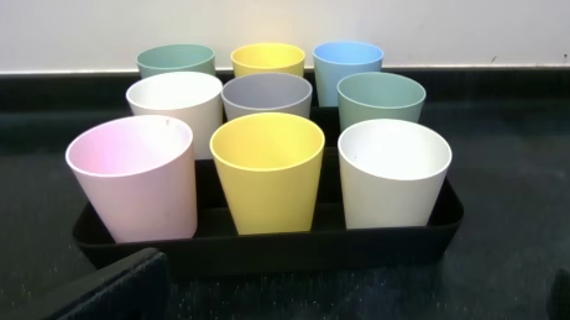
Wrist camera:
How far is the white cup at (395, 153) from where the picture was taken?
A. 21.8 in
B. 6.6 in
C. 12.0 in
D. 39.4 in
C.
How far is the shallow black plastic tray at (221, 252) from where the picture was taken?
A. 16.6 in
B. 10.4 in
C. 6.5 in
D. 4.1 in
B.
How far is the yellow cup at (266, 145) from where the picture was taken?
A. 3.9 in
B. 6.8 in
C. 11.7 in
C.
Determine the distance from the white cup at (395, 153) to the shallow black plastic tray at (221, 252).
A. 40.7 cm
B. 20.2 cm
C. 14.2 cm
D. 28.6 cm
C.
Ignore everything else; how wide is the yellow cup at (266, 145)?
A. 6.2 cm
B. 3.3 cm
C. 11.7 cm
A.
